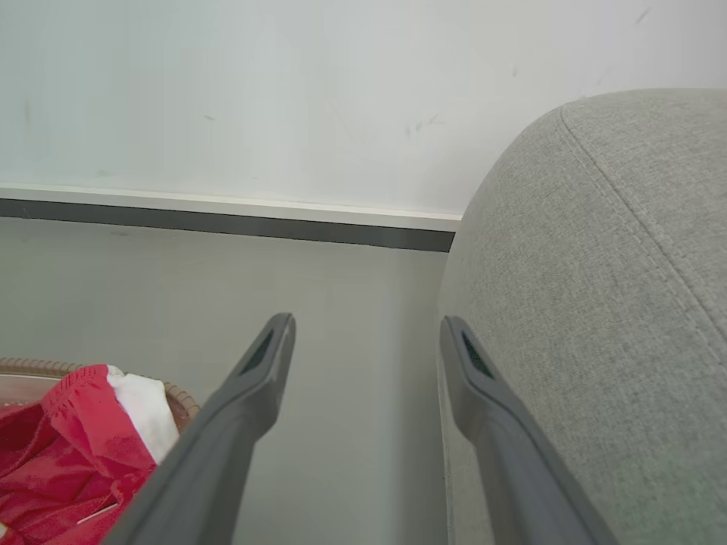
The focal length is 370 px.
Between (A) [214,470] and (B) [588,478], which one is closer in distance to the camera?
(A) [214,470]

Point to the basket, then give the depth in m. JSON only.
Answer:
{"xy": [2, 367], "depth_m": 0.275}

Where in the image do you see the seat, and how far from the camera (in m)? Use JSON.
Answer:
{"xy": [644, 265], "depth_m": 0.133}

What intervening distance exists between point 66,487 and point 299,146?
0.457m

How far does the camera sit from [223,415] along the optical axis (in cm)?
7.2

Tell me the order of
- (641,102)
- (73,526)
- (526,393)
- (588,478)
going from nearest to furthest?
(588,478), (526,393), (641,102), (73,526)

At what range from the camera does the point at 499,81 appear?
0.459 m

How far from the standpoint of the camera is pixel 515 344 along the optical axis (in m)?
0.171

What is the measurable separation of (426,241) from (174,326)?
39.8cm

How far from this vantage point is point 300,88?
1.597ft

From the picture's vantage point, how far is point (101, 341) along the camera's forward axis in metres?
0.454

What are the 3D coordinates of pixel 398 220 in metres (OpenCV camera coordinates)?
(0.055, -0.082, 0.594)

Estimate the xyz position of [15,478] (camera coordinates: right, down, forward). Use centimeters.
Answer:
(-24.3, 14.3, 23.9)

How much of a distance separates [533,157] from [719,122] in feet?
0.282

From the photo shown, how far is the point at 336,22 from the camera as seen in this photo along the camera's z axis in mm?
433

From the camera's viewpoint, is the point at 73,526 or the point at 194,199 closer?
the point at 73,526

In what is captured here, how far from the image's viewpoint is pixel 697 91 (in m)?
0.203

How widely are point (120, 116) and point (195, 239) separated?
193 mm

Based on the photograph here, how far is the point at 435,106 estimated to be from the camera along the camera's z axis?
1.595ft
